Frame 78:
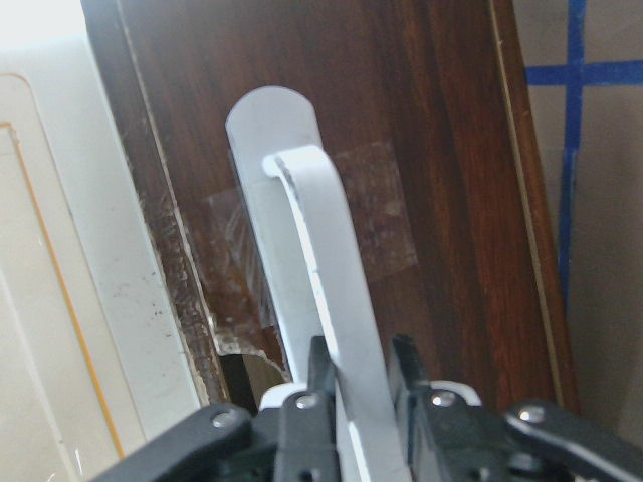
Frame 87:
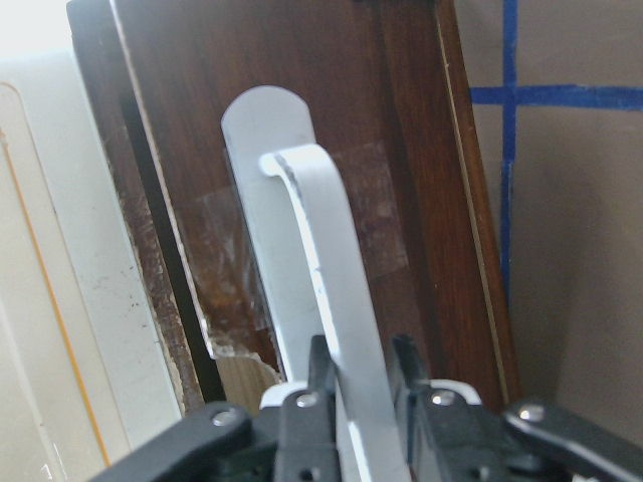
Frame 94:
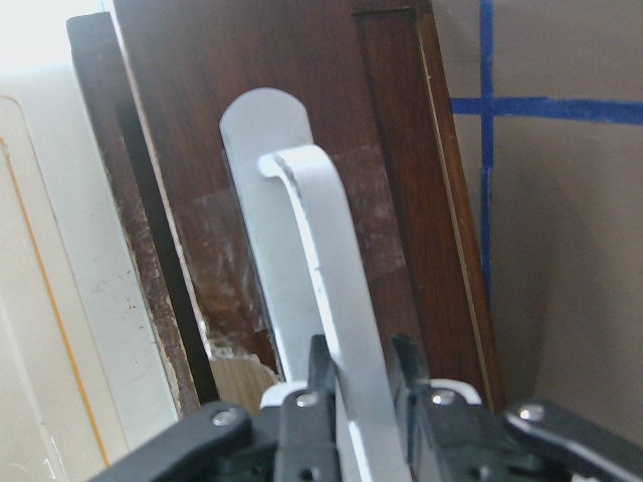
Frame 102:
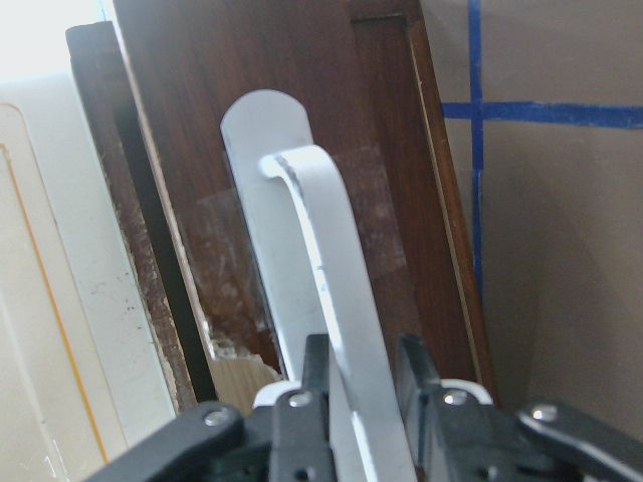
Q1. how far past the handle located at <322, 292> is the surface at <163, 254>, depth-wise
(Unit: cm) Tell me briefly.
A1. Around 11.3 cm, I think.

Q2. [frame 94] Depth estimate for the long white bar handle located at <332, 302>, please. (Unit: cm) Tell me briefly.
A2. Approximately 12.5 cm.

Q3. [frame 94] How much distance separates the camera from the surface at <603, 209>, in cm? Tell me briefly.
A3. Roughly 22.0 cm.

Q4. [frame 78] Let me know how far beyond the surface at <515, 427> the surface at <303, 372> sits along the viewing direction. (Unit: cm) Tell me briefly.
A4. The surface at <303, 372> is farther by 5.4 cm.

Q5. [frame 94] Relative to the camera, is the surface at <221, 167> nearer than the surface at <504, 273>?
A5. yes

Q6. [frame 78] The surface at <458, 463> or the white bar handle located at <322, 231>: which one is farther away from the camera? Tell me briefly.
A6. It's the white bar handle located at <322, 231>.

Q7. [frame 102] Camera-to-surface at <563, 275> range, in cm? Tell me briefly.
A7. That's 25.2 cm.

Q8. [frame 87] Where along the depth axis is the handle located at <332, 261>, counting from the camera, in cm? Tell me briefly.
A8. I'd estimate 12.2 cm.

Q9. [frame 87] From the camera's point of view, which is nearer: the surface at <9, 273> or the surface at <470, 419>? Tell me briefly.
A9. I'd say the surface at <470, 419>.

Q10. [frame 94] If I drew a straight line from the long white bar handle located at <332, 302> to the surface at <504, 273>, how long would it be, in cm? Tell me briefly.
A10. Around 20.0 cm.

